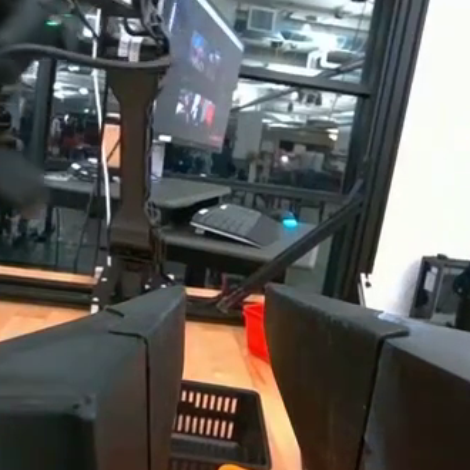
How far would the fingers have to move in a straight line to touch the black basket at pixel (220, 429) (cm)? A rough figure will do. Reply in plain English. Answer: The black basket sits 33 cm from the gripper's fingertips.
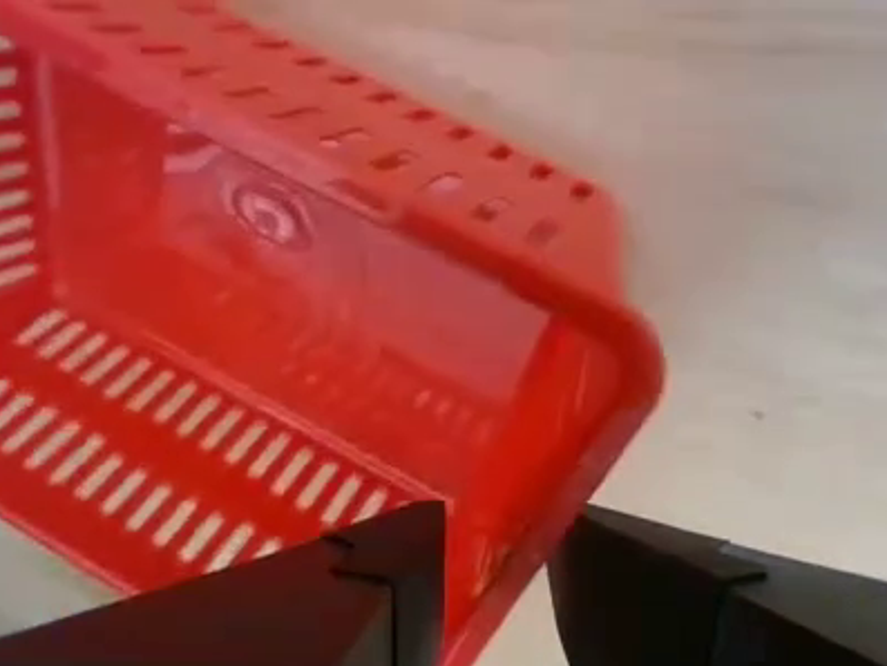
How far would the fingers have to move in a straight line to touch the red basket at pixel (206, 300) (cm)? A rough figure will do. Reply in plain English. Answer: The red basket sits 11 cm from the gripper's fingertips.
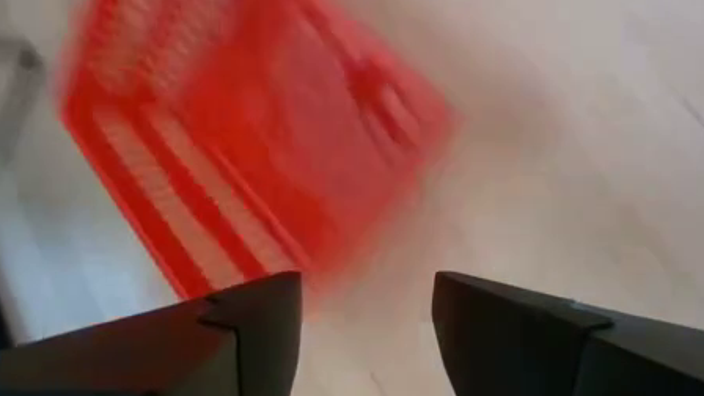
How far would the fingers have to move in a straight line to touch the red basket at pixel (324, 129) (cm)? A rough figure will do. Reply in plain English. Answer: The red basket sits 14 cm from the gripper's fingertips.
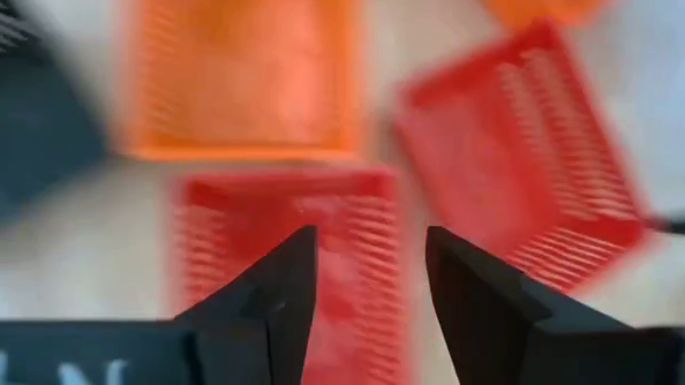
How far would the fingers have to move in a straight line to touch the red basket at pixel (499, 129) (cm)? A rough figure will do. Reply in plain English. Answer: The red basket at pixel (499, 129) sits 20 cm from the gripper's fingertips.
